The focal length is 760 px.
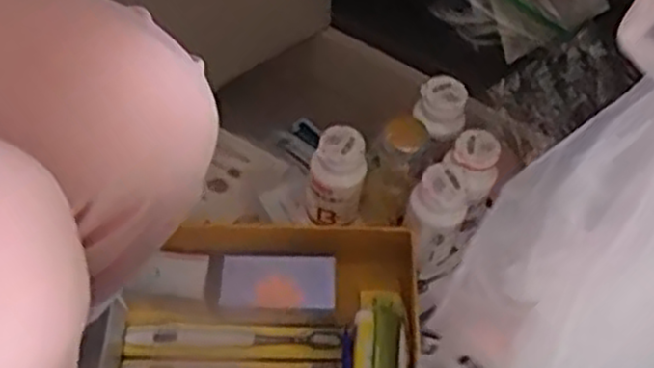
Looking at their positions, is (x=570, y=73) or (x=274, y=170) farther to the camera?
(x=274, y=170)

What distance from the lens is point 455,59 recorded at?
2.996 feet

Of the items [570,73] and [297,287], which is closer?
[297,287]

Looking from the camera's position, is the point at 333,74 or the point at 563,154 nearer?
the point at 563,154

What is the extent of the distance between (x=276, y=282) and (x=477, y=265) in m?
0.415

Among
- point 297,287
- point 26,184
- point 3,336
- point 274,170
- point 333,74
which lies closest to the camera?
point 3,336

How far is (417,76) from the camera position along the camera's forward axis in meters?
0.938

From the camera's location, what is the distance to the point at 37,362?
26.5cm

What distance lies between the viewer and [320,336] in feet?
2.238

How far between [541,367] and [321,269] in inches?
18.28

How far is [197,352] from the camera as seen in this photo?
0.684 metres

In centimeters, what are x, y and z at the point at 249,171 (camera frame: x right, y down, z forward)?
(-8.8, -1.4, 86.2)

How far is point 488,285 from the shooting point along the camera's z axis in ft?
0.879

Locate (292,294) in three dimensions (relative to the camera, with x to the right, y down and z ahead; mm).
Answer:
(-30, 97, 669)

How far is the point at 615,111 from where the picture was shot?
0.241m

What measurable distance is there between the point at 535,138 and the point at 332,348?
1.013 feet

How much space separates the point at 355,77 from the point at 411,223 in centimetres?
34.3

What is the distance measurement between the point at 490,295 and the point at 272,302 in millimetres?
424

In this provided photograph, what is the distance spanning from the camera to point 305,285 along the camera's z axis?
0.667m

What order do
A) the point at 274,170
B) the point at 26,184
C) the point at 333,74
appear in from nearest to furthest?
the point at 26,184, the point at 274,170, the point at 333,74

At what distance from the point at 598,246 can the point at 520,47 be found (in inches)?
27.31

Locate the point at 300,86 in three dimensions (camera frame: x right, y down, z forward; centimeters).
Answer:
(-3.4, -12.7, 98.9)

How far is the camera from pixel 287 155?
0.908 meters
